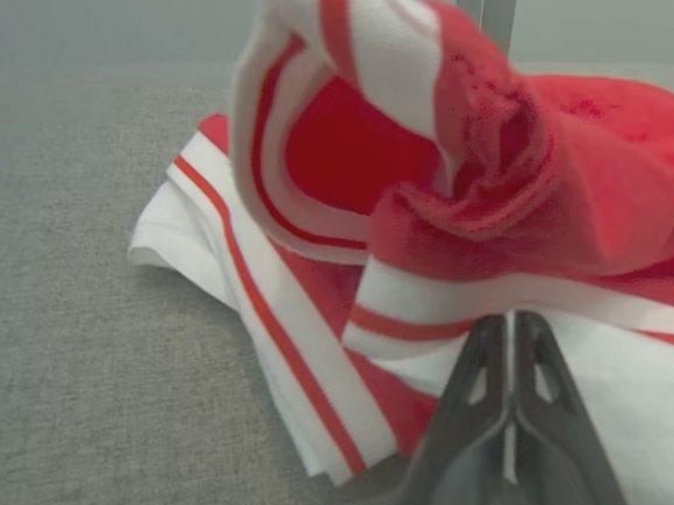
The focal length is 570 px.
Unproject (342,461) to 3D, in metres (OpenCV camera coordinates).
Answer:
(0.001, 0.047, 0.128)

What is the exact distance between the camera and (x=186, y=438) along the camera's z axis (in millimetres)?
160

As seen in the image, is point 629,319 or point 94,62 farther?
point 94,62

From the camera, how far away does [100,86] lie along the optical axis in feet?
1.121

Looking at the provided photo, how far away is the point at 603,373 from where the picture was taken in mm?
114

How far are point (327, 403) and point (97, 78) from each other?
0.929 ft

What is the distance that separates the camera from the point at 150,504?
147 millimetres

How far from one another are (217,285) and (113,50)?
543 mm

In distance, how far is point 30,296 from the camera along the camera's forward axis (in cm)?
20.4

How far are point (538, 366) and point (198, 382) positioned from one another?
0.372ft

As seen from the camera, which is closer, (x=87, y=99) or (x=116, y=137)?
(x=116, y=137)

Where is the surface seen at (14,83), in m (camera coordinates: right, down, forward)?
(-0.163, -0.087, 0.345)

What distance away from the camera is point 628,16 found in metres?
0.670

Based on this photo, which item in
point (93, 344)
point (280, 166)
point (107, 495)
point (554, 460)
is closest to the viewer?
point (554, 460)

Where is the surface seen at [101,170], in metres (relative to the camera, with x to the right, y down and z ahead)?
(-0.092, -0.033, 0.262)

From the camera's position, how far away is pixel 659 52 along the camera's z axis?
2.294 feet

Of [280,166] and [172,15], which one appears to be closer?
[280,166]

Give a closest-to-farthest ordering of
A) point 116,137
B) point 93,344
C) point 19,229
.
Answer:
point 93,344 → point 19,229 → point 116,137

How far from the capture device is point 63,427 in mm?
165

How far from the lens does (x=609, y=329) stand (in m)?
0.122

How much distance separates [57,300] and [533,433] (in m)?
0.172

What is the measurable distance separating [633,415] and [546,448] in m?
0.058

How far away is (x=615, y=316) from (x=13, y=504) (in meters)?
0.152
